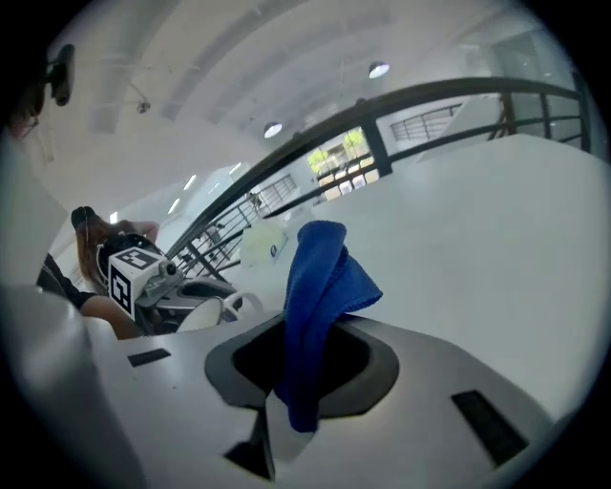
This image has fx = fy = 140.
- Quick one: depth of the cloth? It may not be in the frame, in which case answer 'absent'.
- Depth: 0.095 m.
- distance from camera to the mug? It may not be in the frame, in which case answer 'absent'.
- absent
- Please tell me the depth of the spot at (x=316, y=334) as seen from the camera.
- Roughly 0.085 m from the viewpoint.
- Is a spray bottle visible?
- no
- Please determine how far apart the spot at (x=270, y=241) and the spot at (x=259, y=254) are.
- 0.041 m or so.
